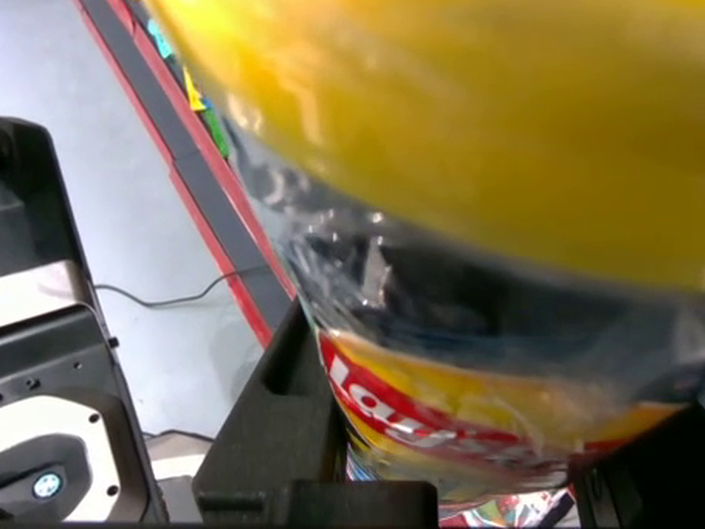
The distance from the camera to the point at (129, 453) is 39.9 cm.
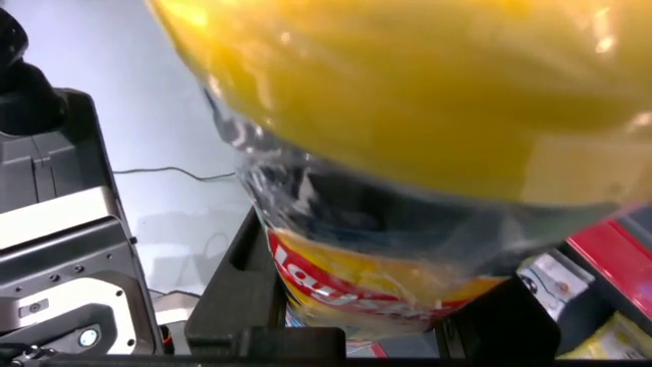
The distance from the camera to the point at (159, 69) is 163.0 cm.
